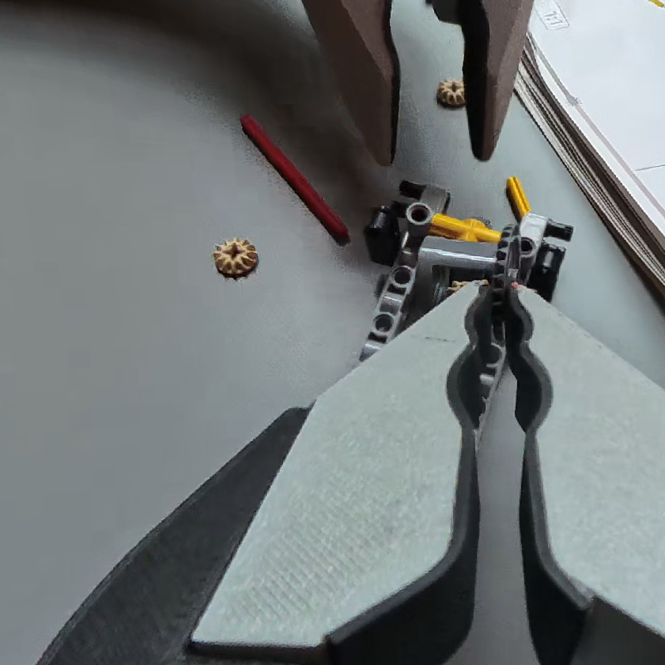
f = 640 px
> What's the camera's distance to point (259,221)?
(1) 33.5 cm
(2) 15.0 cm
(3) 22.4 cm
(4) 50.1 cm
(3) 22.4 cm
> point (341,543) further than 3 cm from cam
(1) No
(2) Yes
(2) Yes
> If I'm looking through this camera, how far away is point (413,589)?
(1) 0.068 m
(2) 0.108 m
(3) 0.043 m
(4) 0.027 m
(1) 0.068 m
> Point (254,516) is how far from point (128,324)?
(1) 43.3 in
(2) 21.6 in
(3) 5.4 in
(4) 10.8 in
(3) 5.4 in
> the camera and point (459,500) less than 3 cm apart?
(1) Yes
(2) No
(2) No
